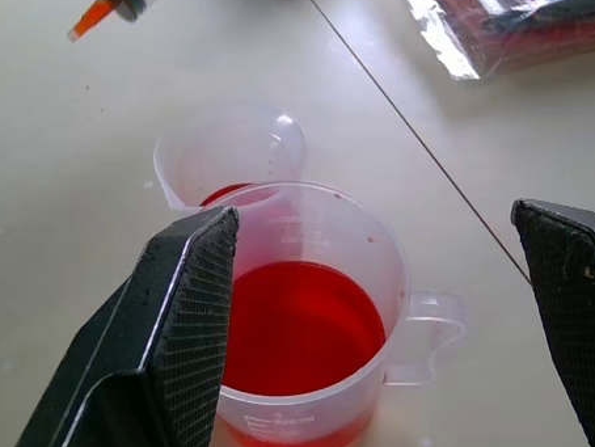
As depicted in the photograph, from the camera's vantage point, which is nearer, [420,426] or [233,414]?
[233,414]

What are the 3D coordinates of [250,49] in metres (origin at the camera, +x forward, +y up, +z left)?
(0.454, 0.154, 0.041)

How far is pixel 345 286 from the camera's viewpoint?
0.26m

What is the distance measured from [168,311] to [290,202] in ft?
0.54

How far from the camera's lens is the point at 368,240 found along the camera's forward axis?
22.5cm

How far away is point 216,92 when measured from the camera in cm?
42.0

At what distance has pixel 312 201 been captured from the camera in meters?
0.23

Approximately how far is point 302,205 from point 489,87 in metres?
0.27

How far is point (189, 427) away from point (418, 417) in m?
0.22

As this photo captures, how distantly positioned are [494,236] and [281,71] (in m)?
0.22

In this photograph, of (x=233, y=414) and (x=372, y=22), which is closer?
(x=233, y=414)

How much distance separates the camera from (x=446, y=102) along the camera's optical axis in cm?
41.1

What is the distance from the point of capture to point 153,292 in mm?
68

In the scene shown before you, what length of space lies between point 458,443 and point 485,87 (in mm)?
287

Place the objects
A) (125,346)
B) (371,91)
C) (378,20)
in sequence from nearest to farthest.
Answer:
(125,346)
(371,91)
(378,20)

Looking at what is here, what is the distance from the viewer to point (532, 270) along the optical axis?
0.09 metres

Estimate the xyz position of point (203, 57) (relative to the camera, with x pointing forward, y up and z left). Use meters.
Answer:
(0.447, 0.145, 0.081)

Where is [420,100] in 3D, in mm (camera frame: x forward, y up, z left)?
(413, 100, -100)

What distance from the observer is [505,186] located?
0.36m

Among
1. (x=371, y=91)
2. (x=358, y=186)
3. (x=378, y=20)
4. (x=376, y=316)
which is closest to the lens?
(x=376, y=316)

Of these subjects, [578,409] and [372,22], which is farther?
[372,22]

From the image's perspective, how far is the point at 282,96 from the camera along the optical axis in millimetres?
418

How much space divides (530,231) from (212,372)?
6.1 centimetres
